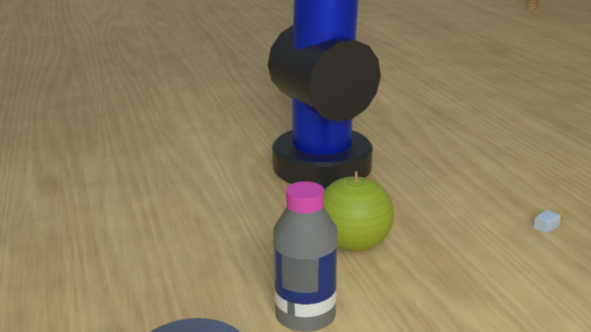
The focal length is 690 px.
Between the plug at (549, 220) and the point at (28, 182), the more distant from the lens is the point at (28, 182).
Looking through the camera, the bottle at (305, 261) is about 0.541 m away.
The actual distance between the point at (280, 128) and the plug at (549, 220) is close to 0.410 m.
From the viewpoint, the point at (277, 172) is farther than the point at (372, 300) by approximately 0.224 m.
